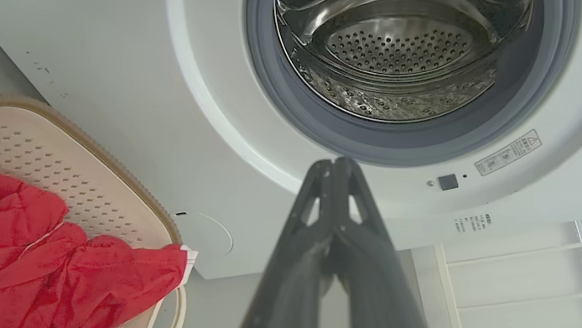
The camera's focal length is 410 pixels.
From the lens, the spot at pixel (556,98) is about 42.4 centimeters away.
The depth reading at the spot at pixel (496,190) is 50.9 centimeters.
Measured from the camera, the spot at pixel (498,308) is 182.7 centimeters away.
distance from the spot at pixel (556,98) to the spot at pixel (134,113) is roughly 50.9 centimeters
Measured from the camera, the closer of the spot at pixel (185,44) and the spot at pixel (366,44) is the spot at pixel (185,44).
